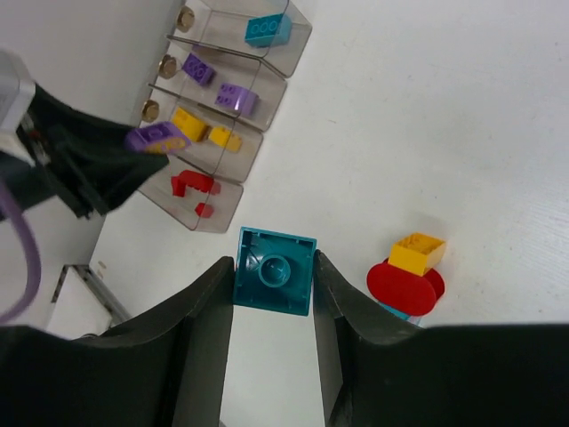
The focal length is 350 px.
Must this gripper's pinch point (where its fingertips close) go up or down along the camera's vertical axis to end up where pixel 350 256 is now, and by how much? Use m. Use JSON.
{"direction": "down", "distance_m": 0.027}

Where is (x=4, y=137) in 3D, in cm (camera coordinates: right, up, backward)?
(-20.7, 5.8, -25.5)

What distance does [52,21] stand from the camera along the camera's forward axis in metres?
0.575

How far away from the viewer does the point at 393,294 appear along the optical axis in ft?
1.022

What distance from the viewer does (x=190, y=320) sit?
8.0 centimetres

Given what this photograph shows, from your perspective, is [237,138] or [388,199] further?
[237,138]

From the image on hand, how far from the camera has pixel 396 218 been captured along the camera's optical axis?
1.227ft

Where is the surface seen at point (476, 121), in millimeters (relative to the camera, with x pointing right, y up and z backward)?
(186, 93, -341)

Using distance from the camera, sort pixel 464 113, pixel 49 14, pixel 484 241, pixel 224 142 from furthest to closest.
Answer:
pixel 49 14
pixel 224 142
pixel 464 113
pixel 484 241

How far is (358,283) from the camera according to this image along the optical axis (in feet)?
1.276

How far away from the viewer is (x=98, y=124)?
1.095ft

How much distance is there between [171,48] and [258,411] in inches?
21.93

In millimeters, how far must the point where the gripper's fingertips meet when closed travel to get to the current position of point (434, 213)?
257

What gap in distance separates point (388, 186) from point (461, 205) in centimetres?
7.7

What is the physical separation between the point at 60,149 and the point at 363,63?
33.2cm

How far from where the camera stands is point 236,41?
543 millimetres

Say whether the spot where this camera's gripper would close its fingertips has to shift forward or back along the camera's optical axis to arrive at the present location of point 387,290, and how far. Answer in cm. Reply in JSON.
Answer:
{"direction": "forward", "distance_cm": 16.6}

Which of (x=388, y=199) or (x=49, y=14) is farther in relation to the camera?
(x=49, y=14)

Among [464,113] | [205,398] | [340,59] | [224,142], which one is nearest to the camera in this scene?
[205,398]

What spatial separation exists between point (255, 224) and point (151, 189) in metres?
0.215

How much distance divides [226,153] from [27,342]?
1.404ft

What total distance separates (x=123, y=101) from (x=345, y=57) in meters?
0.497

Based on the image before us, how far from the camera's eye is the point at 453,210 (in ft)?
1.125

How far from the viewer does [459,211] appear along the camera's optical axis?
34.0 cm

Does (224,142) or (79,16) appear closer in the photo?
(224,142)

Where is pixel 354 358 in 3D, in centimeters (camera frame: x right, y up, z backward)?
(1.1, -2.3, -5.6)

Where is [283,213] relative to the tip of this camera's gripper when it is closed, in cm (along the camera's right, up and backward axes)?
(0.1, 2.3, -30.7)
